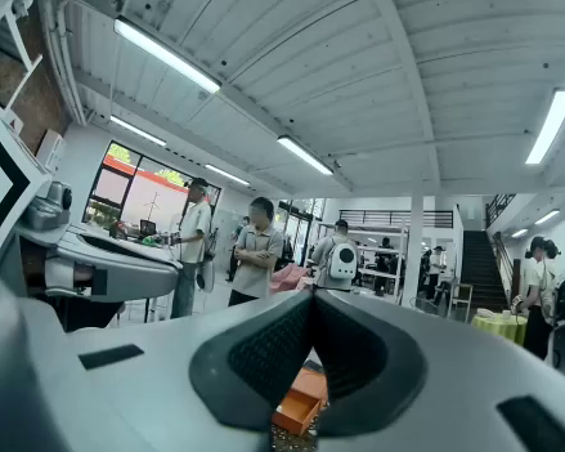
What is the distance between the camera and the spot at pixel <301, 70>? Approx. 61.4 in
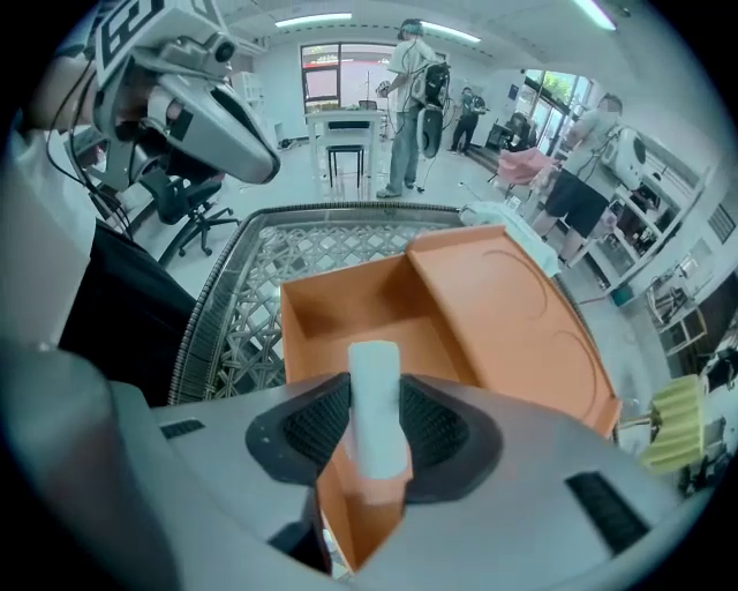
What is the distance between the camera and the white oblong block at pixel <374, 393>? Approx. 3.8 in
